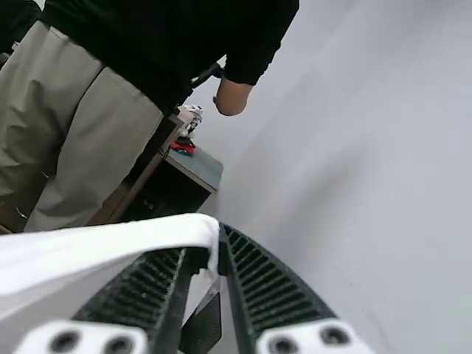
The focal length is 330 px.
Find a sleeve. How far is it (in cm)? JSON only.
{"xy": [249, 58], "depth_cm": 76.0}
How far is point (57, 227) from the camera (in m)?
0.864
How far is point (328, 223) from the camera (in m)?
0.685
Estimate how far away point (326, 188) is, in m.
0.771
